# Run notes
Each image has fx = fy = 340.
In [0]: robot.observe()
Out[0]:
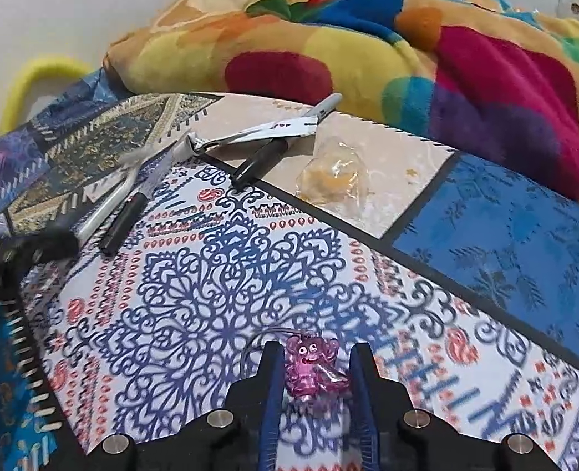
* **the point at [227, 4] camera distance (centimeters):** 49.1
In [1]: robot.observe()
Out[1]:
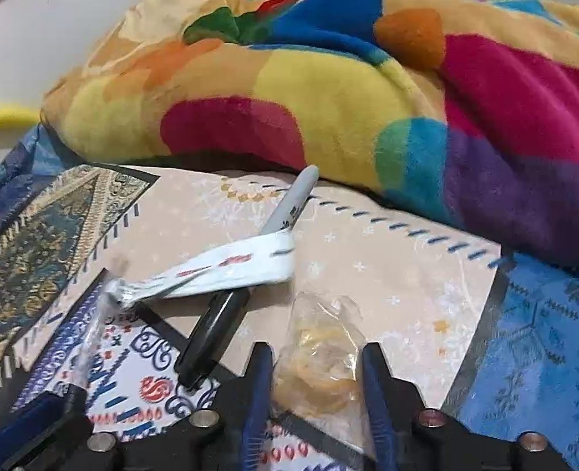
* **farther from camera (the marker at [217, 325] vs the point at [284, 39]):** point at [284, 39]
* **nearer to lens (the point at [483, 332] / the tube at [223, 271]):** point at [483, 332]
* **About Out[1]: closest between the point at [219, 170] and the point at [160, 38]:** point at [219, 170]
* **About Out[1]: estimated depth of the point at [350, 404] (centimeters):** 11.2
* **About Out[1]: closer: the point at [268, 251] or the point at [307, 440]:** point at [307, 440]
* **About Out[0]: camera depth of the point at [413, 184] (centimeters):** 19.2
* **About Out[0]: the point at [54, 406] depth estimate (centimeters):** 12.7
